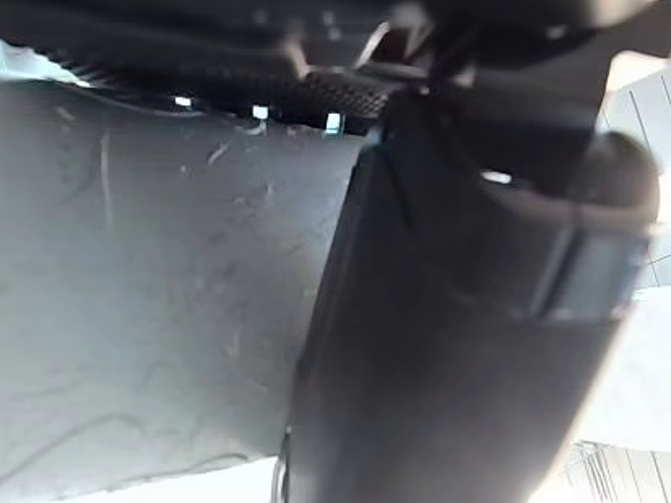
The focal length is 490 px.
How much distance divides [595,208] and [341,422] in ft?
0.13

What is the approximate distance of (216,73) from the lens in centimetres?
6.7

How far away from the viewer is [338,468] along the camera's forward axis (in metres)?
0.07

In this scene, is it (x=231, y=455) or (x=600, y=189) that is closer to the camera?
(x=600, y=189)

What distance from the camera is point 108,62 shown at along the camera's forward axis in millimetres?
66

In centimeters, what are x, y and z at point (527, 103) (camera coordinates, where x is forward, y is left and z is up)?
(5.5, -2.1, 1.7)

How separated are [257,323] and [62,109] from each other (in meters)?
0.04

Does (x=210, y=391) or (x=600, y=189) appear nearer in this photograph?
(x=600, y=189)

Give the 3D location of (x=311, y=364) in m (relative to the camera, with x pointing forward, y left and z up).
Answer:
(0.075, 0.004, -0.017)

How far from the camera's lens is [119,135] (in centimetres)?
7.3

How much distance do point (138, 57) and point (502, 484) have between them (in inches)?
2.85

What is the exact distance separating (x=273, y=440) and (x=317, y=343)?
2.2 centimetres

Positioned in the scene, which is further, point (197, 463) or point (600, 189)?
point (197, 463)

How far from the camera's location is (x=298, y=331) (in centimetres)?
8.7

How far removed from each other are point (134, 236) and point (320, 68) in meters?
0.04

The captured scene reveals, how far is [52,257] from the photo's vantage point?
0.07 m

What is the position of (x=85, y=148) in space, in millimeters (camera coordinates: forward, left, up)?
(71, 37, 15)

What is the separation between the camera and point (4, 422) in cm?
6.8

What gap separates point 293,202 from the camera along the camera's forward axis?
0.09m

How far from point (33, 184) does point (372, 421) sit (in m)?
0.06

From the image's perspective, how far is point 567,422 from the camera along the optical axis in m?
0.06
